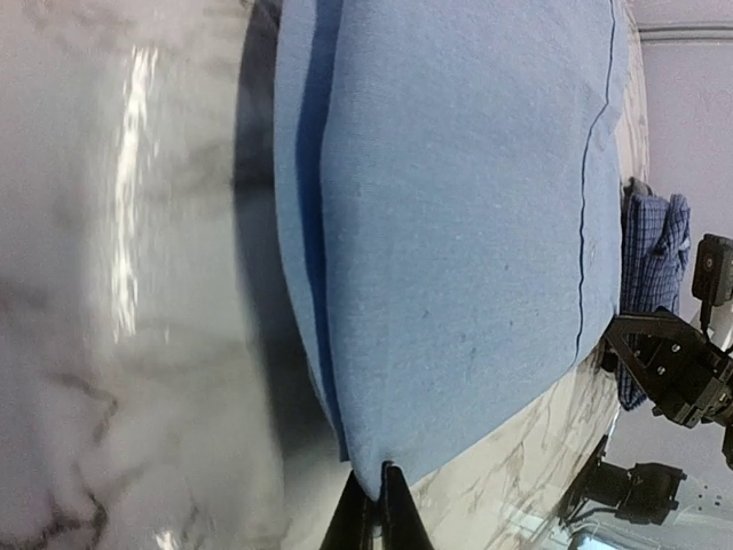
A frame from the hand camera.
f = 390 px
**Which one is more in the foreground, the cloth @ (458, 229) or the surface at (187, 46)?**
The surface at (187, 46)

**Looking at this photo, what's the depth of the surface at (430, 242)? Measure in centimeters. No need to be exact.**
11 cm

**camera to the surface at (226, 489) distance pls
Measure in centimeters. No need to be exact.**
8 cm

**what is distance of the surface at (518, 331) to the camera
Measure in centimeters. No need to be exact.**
16 cm

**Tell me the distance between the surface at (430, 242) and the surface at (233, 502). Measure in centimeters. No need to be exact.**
9 cm

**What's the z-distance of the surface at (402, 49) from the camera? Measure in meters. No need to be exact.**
0.09 m

